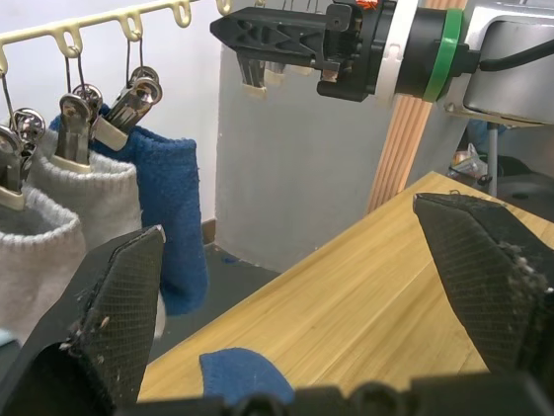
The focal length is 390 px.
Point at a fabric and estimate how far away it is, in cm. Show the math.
Position in the image: (236, 374)
Edges: (203, 377), (282, 374)
Span in pixels = √((282 - 203)² + (377 - 374)²) = 79 px
Actual span ≈ 6.2 cm
Distance = focal length · actual span / span in pixels = 390 · 6.2 / 79 = 30.6 cm
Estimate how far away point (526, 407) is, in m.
0.05
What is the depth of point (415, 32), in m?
0.20
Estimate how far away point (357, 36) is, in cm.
20.9
